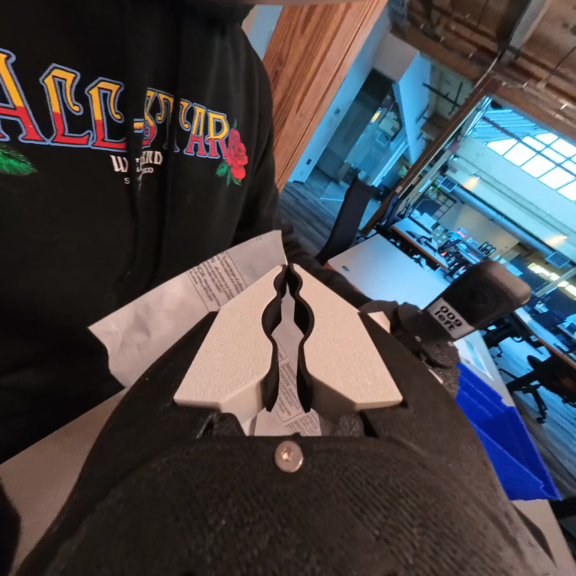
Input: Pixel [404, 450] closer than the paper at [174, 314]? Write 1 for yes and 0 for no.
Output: 1
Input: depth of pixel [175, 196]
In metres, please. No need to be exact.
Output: In this image, the depth of pixel [175, 196] is roughly 0.24 metres.
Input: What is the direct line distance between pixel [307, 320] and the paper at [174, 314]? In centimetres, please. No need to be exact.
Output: The estimated distance from the paper at [174, 314] to pixel [307, 320] is 9 centimetres.
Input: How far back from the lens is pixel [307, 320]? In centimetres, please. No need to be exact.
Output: In this image, the depth of pixel [307, 320] is roughly 10 centimetres.
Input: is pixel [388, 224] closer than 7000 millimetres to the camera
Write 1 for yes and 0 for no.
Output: 1
